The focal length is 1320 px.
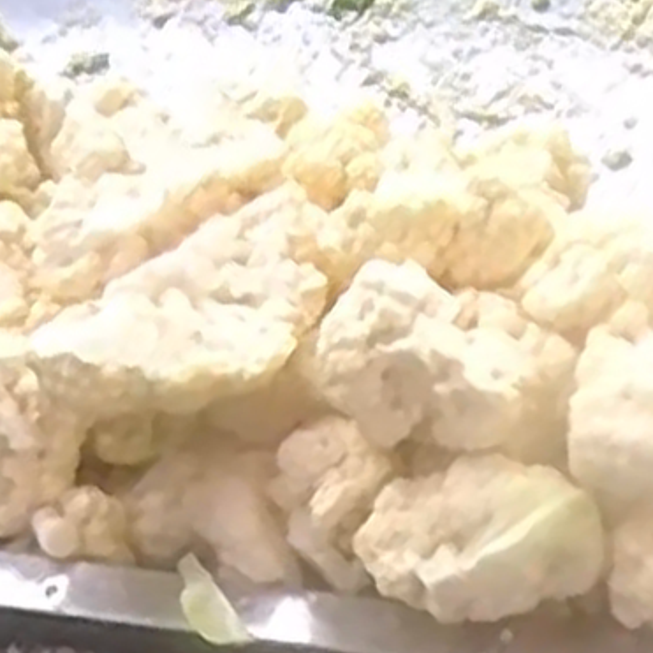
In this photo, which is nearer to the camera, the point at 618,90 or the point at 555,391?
the point at 555,391

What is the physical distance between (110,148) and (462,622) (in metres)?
0.33

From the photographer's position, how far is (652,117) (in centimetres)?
91.1

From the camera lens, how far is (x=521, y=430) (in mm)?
533

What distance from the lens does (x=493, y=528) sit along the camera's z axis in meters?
0.51

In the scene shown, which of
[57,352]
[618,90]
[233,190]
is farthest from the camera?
[618,90]

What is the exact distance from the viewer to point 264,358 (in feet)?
1.80

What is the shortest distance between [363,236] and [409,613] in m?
0.16

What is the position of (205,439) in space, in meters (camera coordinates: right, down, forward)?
(-0.058, 0.054, 0.628)

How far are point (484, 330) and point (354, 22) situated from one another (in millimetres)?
489

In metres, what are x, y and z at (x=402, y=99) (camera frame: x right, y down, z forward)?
(0.051, -0.154, 0.908)

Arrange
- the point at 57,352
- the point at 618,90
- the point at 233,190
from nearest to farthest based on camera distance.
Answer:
1. the point at 57,352
2. the point at 233,190
3. the point at 618,90

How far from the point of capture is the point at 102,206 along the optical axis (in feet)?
2.05

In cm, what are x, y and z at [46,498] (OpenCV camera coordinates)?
(-12.5, 7.7, 58.2)

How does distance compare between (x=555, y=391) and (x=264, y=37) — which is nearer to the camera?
(x=555, y=391)

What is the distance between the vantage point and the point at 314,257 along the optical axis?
58.9 cm

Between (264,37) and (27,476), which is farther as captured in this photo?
(264,37)

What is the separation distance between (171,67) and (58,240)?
36.2 cm

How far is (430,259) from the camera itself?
0.57 m

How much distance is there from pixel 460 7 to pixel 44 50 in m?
0.31

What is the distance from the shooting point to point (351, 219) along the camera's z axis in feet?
1.85

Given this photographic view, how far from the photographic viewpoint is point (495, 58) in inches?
37.46

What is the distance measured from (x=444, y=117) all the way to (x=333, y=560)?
0.42 metres
